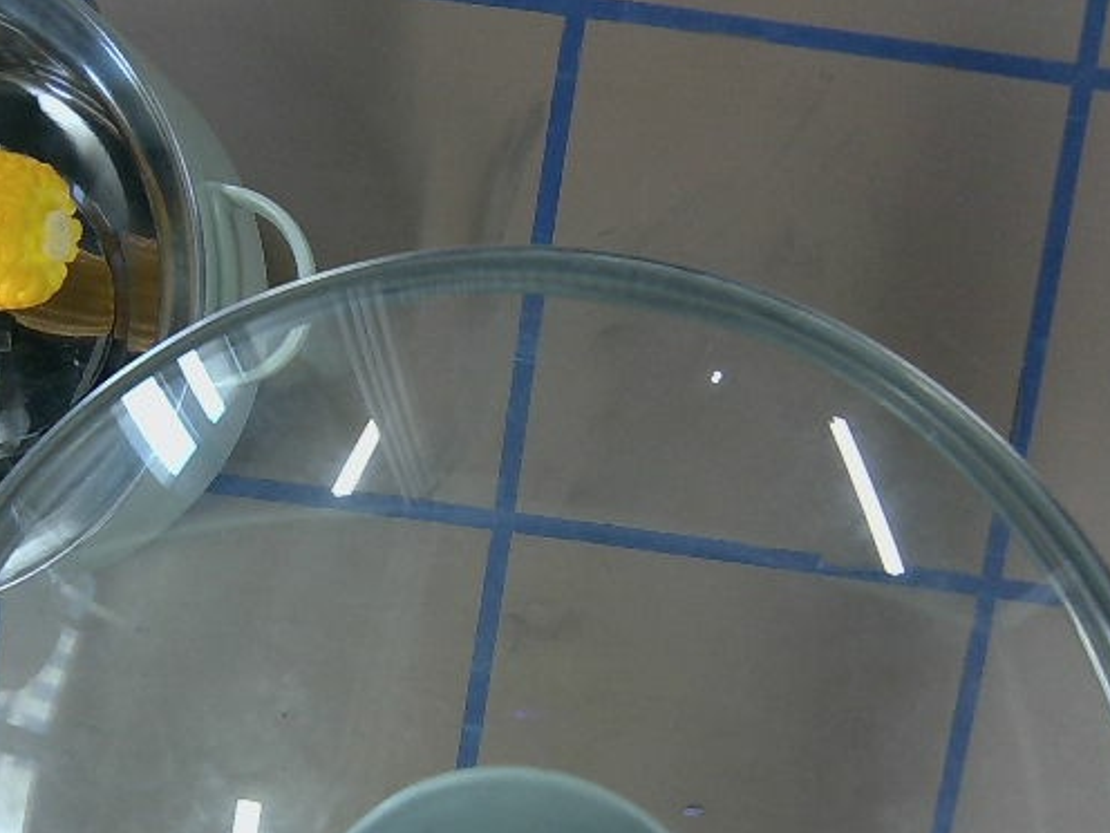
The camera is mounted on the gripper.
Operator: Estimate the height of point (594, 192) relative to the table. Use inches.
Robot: 0.0 in
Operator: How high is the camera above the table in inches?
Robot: 19.4 in
